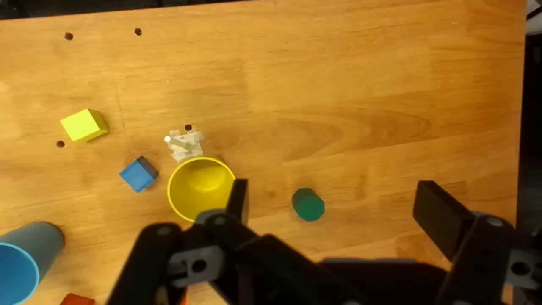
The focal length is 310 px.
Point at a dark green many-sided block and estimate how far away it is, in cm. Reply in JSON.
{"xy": [308, 208], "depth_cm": 42.6}
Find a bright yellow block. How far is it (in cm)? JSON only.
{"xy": [83, 125], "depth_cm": 37.0}
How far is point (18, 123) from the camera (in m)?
0.384
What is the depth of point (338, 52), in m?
0.430
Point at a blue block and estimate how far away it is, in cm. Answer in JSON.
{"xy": [139, 175], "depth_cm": 39.1}
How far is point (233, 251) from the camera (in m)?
0.097
